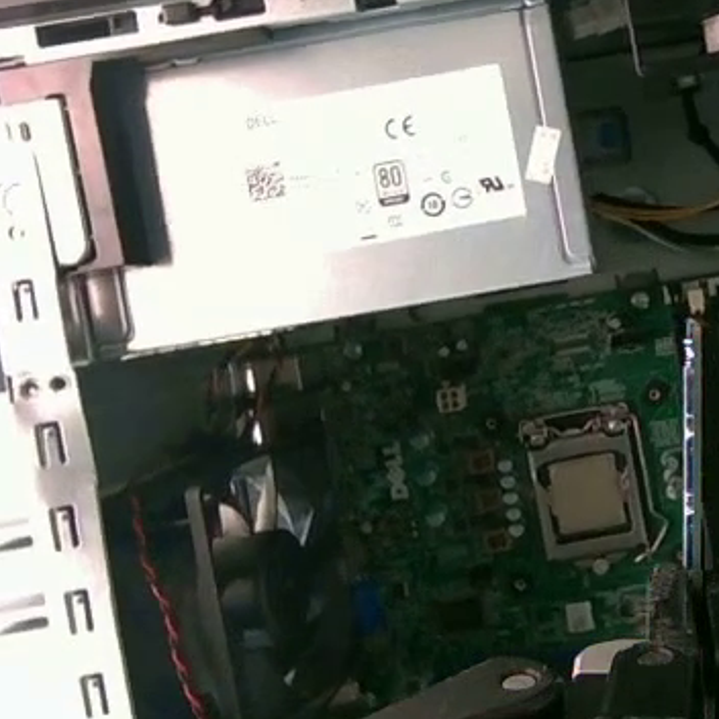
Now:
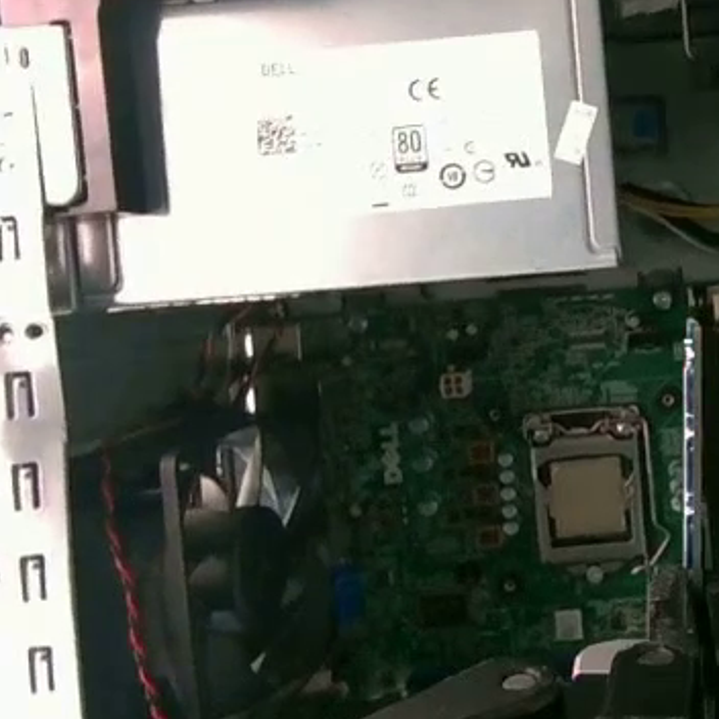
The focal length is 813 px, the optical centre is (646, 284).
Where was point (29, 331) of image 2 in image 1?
[53, 384]
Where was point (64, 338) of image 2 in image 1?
[85, 387]
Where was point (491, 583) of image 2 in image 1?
[502, 584]
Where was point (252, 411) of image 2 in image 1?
[259, 442]
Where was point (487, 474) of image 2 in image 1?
[488, 481]
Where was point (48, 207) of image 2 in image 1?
[59, 267]
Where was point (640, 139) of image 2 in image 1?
[605, 150]
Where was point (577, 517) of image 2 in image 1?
[578, 514]
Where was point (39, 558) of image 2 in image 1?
[83, 593]
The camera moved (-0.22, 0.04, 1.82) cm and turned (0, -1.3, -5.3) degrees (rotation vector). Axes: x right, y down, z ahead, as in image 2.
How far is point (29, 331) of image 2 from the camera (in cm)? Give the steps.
Match in image 1: (53, 384)
Lens distortion: too large to triangulate
Depth ≈ 19.4 cm
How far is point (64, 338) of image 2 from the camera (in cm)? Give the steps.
Match in image 1: (85, 387)
Lens distortion: too large to triangulate
Depth ≈ 19.7 cm
